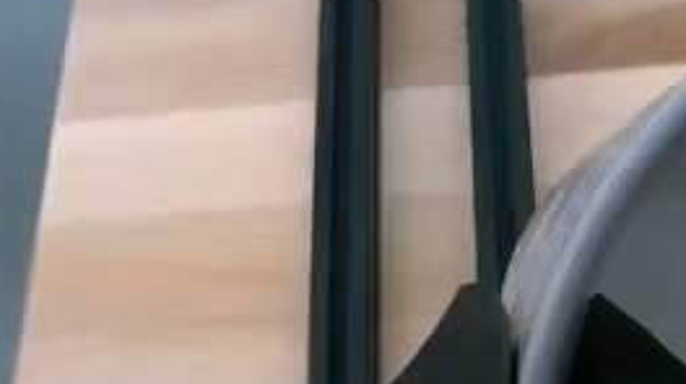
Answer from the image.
(1) From where this photo was taken, how far away is the spot at pixel [274, 162] in meters? Just the number.
Solution: 0.335
(2) What is the depth value of the spot at pixel [279, 131] in meters? Just the number.
Solution: 0.340
(3) For the log: distance between the spot at pixel [362, 361] and the spot at pixel [274, 162] in meters? Just the number.
Solution: 0.091
(4) Compute the depth of the spot at pixel [362, 361] in camera coordinates. (in meters) Just the number.
Solution: 0.287
(5) How long would a straight line from the spot at pixel [177, 382] to the spot at pixel [541, 16] be in meters? Just the number.
Solution: 0.198
